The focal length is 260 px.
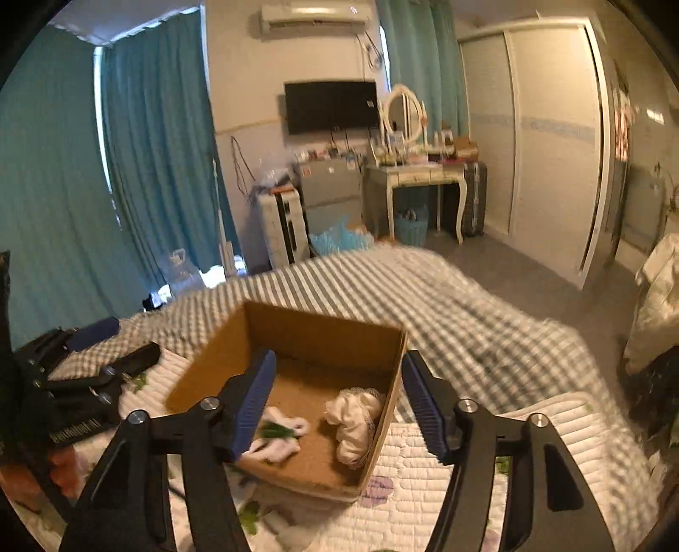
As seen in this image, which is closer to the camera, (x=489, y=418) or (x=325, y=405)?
(x=489, y=418)

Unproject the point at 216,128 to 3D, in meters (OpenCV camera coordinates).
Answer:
(-0.911, -1.165, 1.547)

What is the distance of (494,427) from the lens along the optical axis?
0.206ft

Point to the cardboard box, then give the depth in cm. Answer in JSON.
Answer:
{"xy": [384, 425], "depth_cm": 20.1}

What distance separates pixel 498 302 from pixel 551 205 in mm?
1838

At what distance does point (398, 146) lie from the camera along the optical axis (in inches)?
73.75

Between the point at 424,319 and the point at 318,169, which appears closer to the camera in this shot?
the point at 424,319

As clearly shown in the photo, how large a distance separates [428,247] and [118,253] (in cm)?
249.4

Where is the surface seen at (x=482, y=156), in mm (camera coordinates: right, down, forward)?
(1373, -1223, 2000)

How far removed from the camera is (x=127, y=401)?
0.981ft

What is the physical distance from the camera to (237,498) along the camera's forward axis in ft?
0.665

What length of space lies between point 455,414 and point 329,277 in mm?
484

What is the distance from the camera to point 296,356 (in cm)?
36.7

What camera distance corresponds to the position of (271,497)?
22.1 centimetres

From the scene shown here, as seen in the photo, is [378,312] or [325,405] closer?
[325,405]

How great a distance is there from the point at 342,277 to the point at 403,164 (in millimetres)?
1587

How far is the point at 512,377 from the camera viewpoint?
25.9 centimetres

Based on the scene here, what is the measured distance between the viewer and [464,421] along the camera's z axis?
71mm
